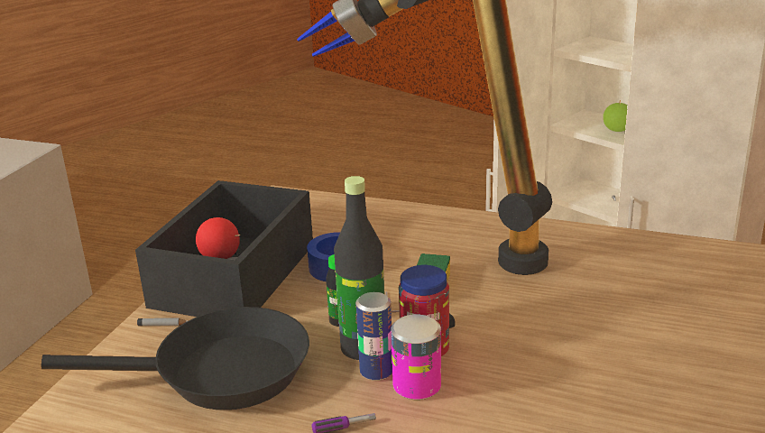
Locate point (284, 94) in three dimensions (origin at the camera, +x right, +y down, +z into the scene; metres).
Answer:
(-0.550, -0.686, 4.979)

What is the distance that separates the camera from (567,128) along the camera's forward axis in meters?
2.506

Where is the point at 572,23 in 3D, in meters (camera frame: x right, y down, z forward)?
(0.527, -0.537, 2.459)

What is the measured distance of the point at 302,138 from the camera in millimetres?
4366

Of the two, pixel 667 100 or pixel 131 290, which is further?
pixel 131 290

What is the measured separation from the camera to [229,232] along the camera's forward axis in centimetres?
158.1

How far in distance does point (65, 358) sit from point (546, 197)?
2.841ft

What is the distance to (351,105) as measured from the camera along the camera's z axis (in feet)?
15.630

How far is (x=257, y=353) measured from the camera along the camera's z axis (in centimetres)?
145.0

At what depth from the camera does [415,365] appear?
1.301m

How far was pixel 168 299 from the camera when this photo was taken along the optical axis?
5.135ft

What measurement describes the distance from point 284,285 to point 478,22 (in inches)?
23.25

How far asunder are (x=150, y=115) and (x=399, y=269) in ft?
10.917

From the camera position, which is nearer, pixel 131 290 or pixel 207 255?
pixel 207 255

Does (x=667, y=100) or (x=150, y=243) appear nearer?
(x=150, y=243)

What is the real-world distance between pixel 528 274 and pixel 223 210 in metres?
0.625

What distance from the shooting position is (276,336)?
1.479 metres

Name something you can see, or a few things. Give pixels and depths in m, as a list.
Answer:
- bottle (355, 263): 1.349 m
